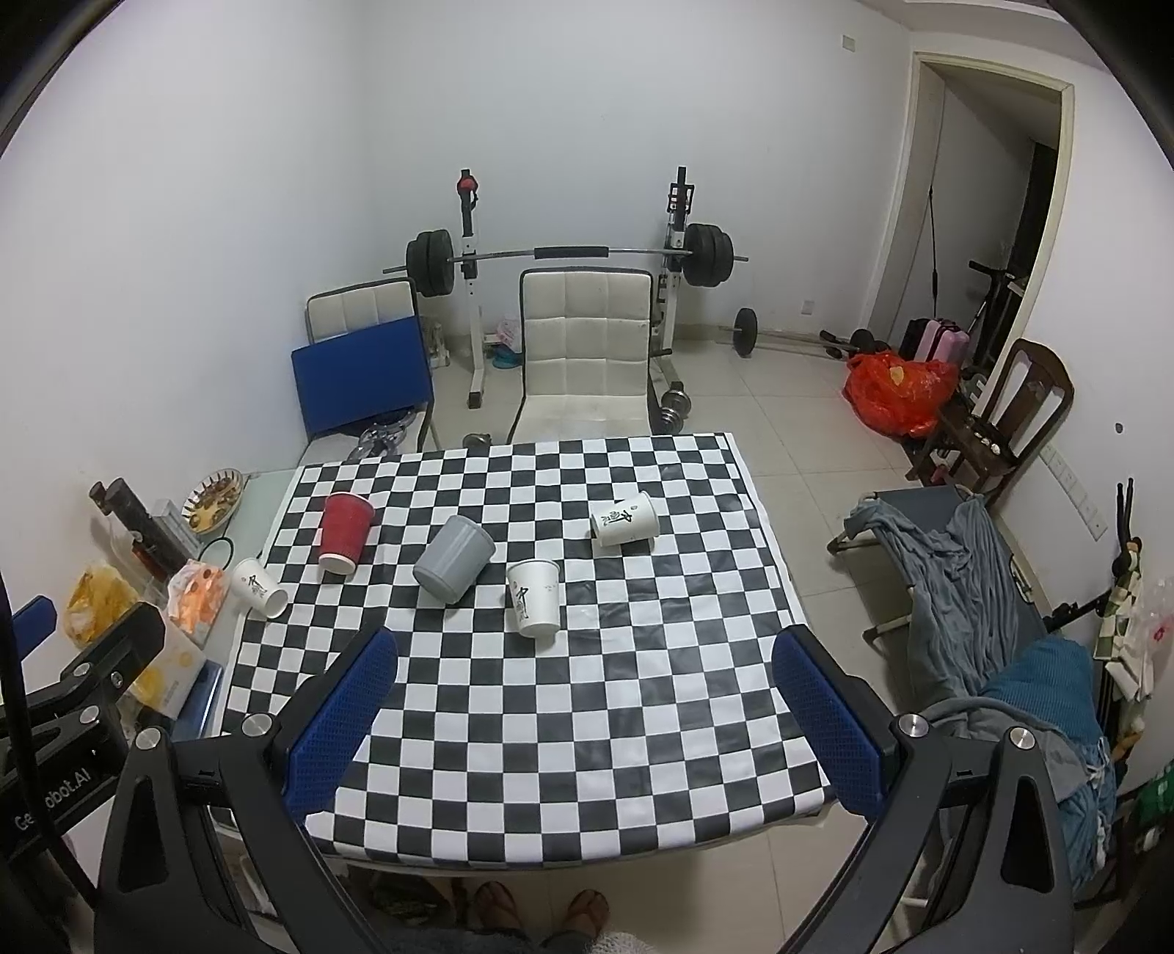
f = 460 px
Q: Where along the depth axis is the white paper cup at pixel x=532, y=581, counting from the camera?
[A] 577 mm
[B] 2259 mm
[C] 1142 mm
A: A
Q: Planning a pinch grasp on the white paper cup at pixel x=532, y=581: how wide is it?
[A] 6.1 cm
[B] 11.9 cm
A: A
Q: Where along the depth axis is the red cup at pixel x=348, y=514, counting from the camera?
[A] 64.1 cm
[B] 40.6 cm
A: A
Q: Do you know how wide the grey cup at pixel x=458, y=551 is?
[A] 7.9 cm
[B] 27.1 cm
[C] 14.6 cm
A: A
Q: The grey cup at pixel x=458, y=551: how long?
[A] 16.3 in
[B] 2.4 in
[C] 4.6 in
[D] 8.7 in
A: C
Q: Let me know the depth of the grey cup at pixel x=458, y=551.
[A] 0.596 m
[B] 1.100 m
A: A
